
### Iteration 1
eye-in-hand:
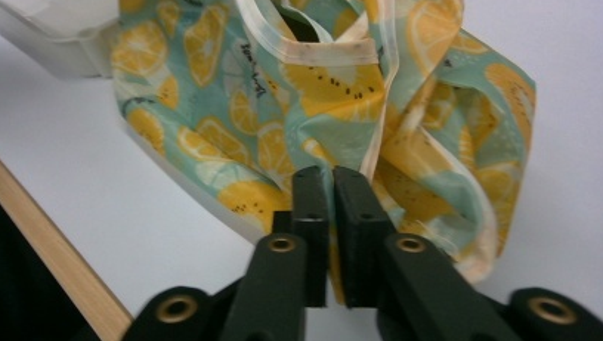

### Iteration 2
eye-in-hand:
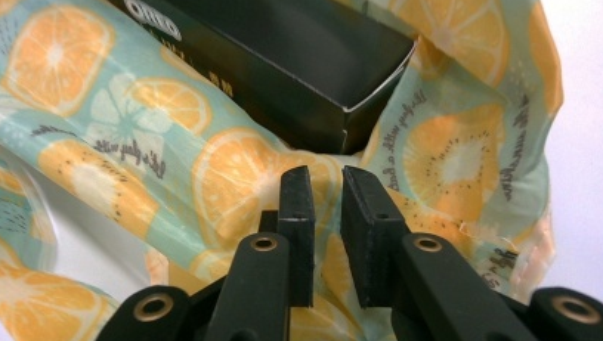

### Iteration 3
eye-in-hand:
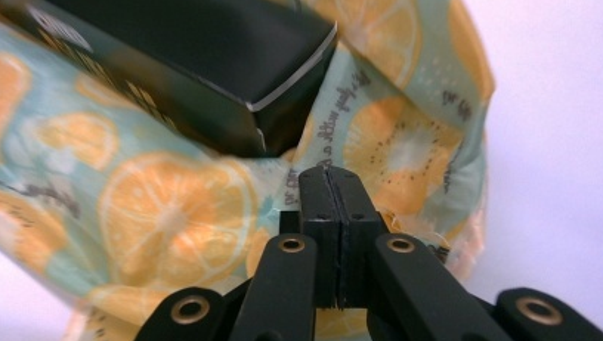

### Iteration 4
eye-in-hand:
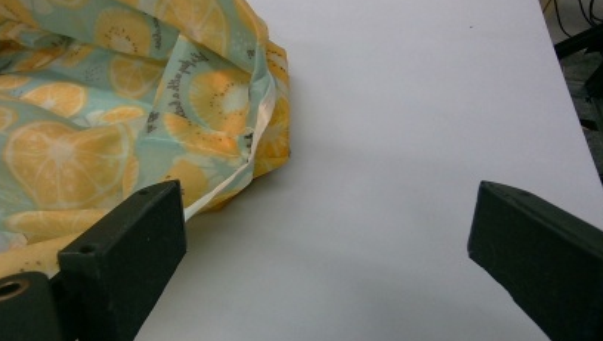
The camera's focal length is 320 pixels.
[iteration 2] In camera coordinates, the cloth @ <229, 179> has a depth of 0.090 meters.
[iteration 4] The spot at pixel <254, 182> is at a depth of 0.175 meters.
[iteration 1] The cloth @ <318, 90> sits 0.117 meters from the camera.
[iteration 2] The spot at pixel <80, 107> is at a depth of 0.124 meters.
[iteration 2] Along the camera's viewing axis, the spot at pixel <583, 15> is 0.236 meters out.
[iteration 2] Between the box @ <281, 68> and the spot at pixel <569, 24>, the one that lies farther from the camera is the spot at pixel <569, 24>.
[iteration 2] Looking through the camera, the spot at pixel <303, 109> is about 0.123 meters away.
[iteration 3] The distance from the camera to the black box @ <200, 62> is 0.104 meters.
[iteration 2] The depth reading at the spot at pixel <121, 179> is 0.090 meters.
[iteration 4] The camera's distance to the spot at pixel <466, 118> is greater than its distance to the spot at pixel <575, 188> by 0.033 meters.
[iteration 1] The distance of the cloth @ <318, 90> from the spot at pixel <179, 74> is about 0.133 meters.
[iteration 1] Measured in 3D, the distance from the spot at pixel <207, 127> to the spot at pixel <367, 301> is 0.153 meters.
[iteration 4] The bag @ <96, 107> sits 0.215 meters from the camera.
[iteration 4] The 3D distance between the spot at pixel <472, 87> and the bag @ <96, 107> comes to 0.252 meters.
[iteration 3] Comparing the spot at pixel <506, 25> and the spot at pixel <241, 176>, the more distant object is the spot at pixel <506, 25>.
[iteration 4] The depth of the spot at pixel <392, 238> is 0.151 meters.
